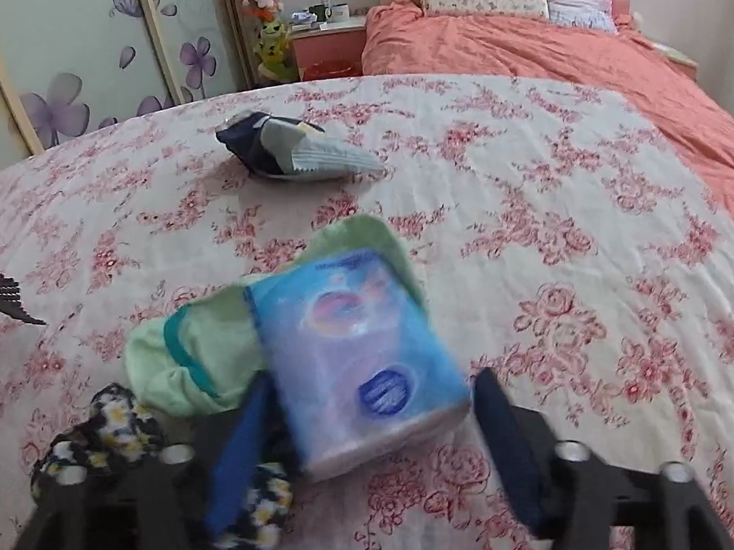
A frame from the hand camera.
**Question:** The blue packet near x=365, y=380 less wide than 0.026 meters?
Options: No | Yes
**Answer:** No

**Question:** I want to know how far the blue packet near x=365, y=380 is from the camera.
Options: 0.107 meters | 0.024 meters | 0.051 meters
**Answer:** 0.107 meters

